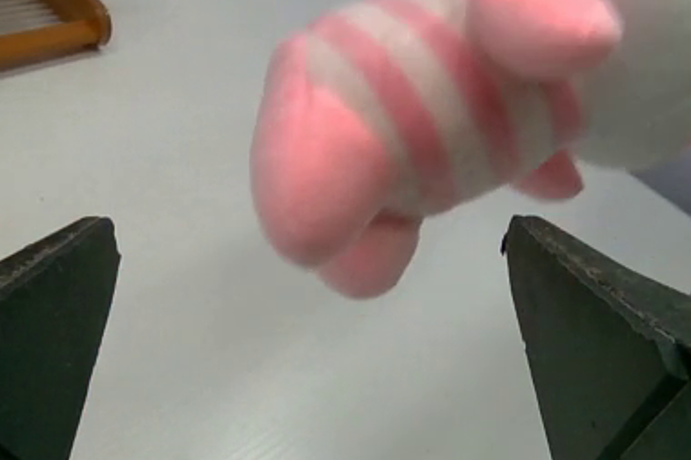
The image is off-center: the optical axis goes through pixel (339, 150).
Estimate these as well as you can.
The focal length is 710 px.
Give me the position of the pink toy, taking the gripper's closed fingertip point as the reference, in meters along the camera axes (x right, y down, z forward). (0.057, -0.038, -0.002)
